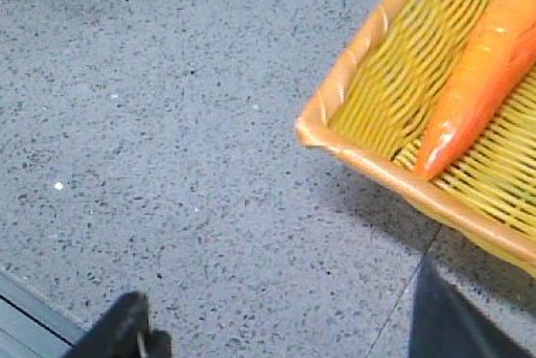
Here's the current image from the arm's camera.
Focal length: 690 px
[request] Is the statement 'the toy carrot is to the right of the gripper, as the camera sees it' true or false?
[reply] true
[request] To get the toy carrot centred in the shot as soon as possible, should the camera turn left or right?
[reply] right
